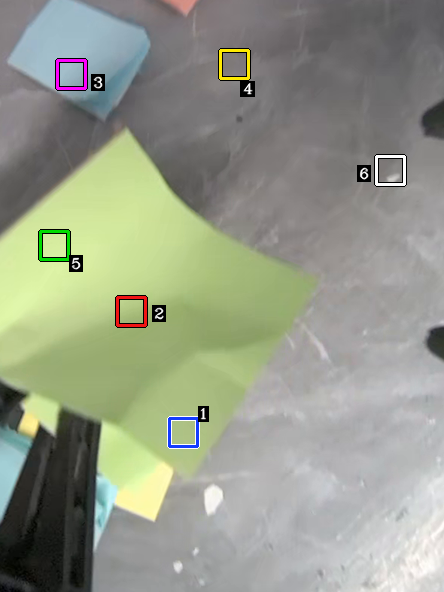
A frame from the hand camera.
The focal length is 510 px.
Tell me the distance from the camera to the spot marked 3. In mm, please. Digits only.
268
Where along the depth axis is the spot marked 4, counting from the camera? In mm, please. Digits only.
266
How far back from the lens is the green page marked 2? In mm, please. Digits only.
134
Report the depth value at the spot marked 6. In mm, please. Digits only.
254
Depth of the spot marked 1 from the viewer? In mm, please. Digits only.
113
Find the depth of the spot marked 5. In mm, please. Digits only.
131
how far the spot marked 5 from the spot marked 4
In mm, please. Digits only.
182
